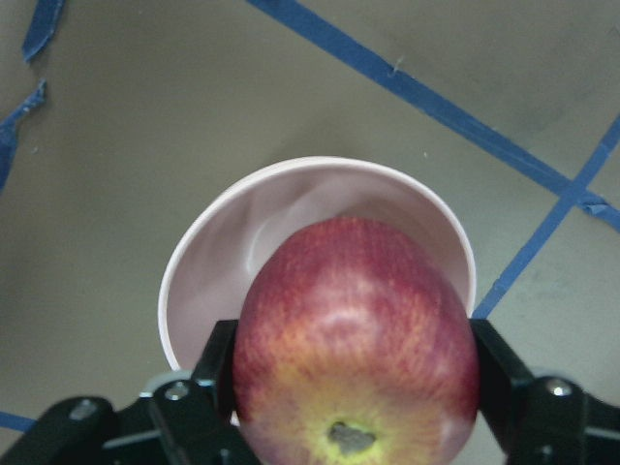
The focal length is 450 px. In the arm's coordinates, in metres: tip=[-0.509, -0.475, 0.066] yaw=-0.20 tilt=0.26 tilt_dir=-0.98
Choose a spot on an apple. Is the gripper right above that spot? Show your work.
Apple: at (356, 360)
Where the gripper would land: (350, 340)
Gap right in the image ≈ -0.010 m
Gap up in the image ≈ 0.028 m (as if seen from straight overhead; perspective puts the point's pixel below the landing spot)
Image right, in the arm's axes = (cos(yaw), sin(yaw)) = (cos(-0.20), sin(-0.20)) = (0.980, -0.199)
Image up, in the arm's axes = (-sin(yaw), cos(yaw)) = (0.199, 0.980)
Move = gap right × image right + gap up × image up = -0.010 × (0.980, -0.199) + 0.028 × (0.199, 0.980) = (-0.004, 0.029) m
Target = tip + move = (-0.509, -0.475) + (-0.004, 0.029) = (-0.513, -0.446) m
Length of the move = √((-0.004)² + 0.029²) = 0.029 m
Lined up (within 0.02 m)? 0.029 ≥ 0.02, so no
